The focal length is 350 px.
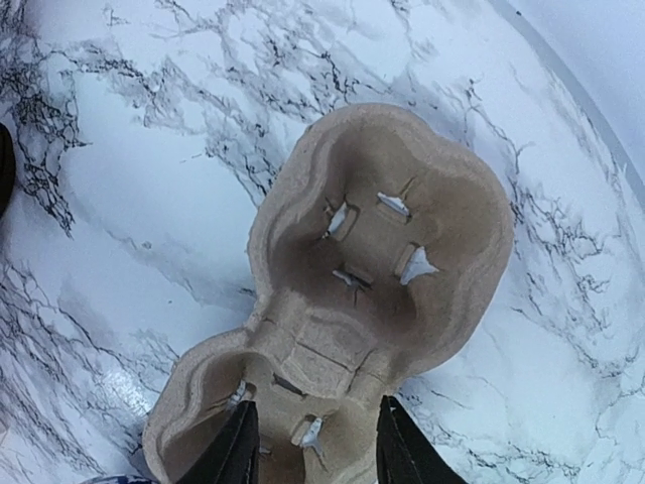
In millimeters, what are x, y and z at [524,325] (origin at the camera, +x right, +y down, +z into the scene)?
(128, 52, 181)

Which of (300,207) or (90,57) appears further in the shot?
(90,57)

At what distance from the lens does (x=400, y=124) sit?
0.141 m

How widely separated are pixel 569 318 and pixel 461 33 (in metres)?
0.201

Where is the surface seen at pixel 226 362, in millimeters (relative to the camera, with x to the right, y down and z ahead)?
(-38, 53, 141)

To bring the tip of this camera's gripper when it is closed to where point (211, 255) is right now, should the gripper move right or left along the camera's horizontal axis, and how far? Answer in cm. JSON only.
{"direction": "left", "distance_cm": 5.5}

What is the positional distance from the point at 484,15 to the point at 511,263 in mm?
173

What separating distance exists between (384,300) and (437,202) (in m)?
0.056

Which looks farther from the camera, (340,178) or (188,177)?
(188,177)

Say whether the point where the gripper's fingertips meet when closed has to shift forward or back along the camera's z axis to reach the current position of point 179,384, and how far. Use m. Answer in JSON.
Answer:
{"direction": "forward", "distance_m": 0.036}

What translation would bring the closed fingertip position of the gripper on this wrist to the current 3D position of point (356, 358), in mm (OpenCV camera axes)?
(15, -5, 37)

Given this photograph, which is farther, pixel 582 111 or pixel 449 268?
pixel 582 111

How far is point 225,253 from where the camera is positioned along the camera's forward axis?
0.178 meters

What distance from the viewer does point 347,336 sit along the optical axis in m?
0.132

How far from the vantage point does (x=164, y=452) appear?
131mm

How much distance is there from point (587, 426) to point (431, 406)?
0.474 feet

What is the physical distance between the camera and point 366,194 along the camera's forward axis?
0.174 m

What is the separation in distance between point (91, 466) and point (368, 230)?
0.788 ft

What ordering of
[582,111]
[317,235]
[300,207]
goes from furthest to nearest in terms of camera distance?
1. [582,111]
2. [317,235]
3. [300,207]

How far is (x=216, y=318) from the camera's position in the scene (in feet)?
0.578

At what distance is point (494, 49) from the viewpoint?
189 mm

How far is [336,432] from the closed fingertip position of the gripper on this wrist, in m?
0.078

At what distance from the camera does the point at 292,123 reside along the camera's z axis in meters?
0.182

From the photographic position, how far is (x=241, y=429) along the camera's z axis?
76 millimetres

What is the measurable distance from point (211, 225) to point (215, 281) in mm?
30

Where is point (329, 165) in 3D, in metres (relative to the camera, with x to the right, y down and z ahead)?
(0.006, -0.031, 0.143)

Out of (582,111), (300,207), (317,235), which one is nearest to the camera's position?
(300,207)
